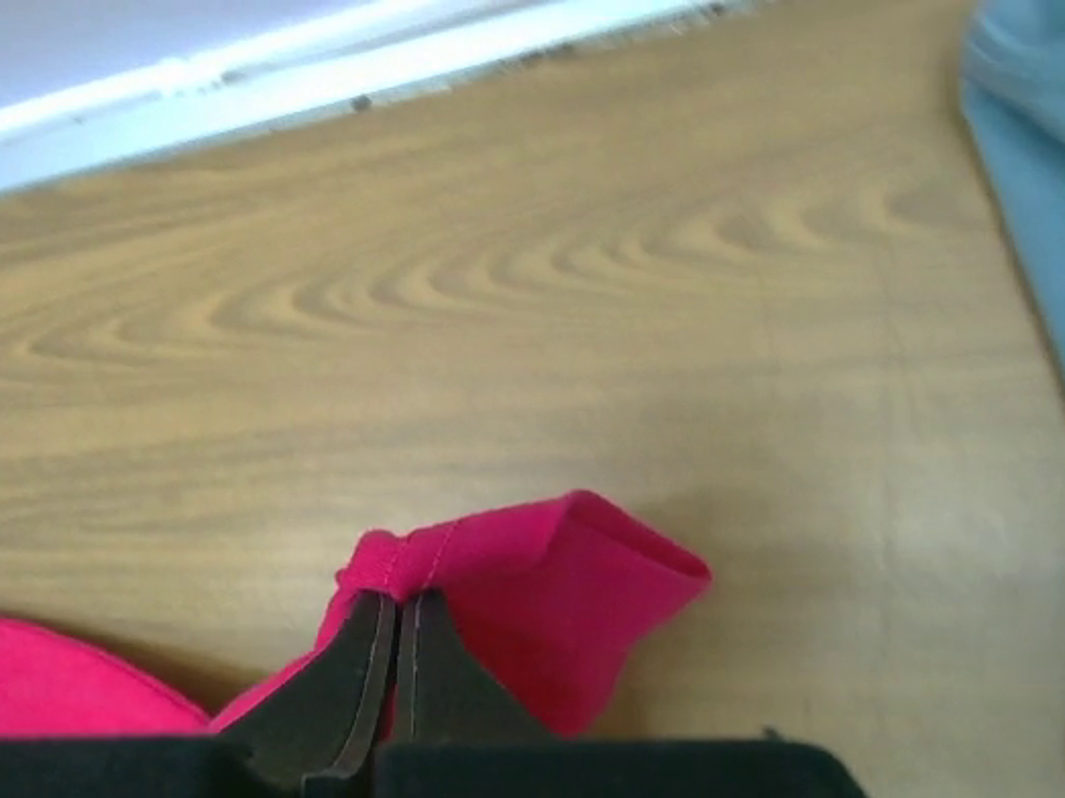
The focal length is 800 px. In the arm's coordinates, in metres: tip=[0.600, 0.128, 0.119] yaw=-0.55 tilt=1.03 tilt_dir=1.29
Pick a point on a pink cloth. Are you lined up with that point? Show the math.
Pink cloth: pixel (556, 581)
Spot straight below the gripper: (549, 587)
Error right in the picture: about 0.025 m
Error up in the picture: about 0.002 m
Picture right, in the arm's axes = (cos(yaw), sin(yaw)) = (cos(-0.55), sin(-0.55)) = (0.853, -0.523)
Picture up, in the arm's axes = (-sin(yaw), cos(yaw)) = (0.523, 0.853)
Move = error right * picture right + error up * picture up = 0.025 * (0.853, -0.523) + 0.002 * (0.523, 0.853) = (0.022, -0.011) m
Goal = tip + move = (0.600, 0.128) + (0.022, -0.011) = (0.622, 0.117) m
Distance to move = sqrt(0.022^2 + (-0.011)^2) = 0.025 m
Lined up (within 0.02 m)? 0.025 >= 0.02, so no
